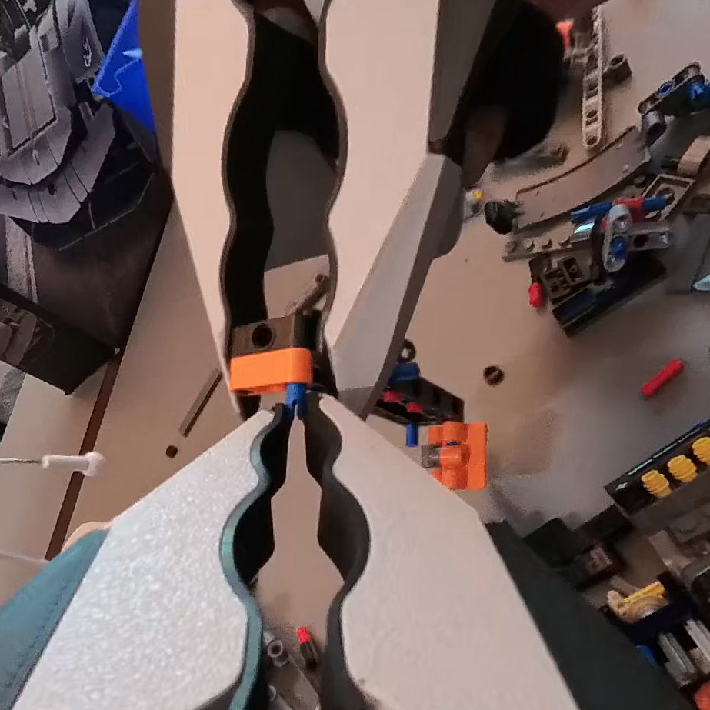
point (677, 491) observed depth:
18.4 centimeters
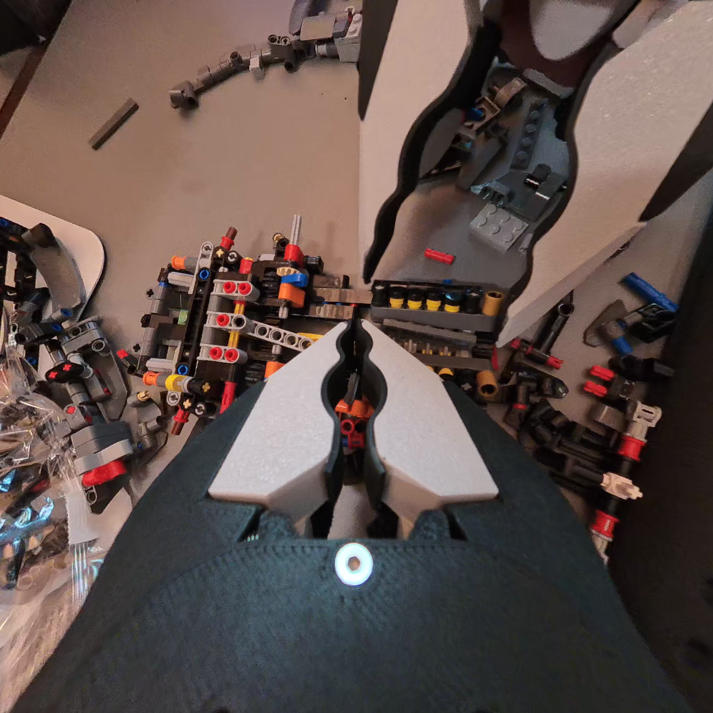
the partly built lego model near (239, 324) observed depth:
14.5 centimeters
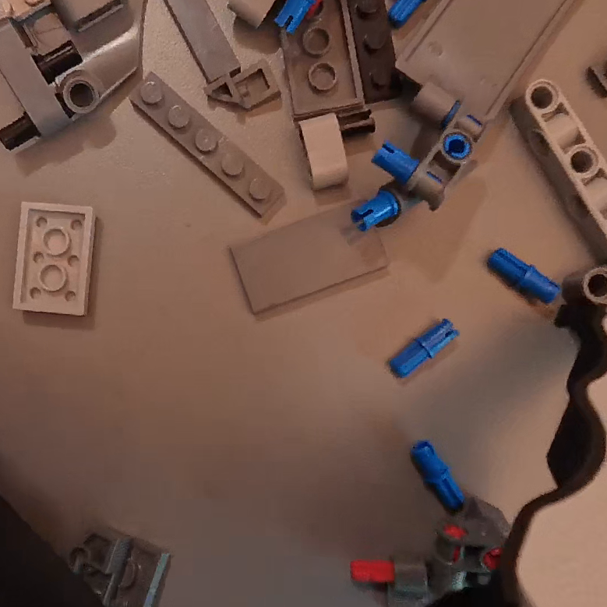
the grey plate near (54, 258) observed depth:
13.7 centimeters
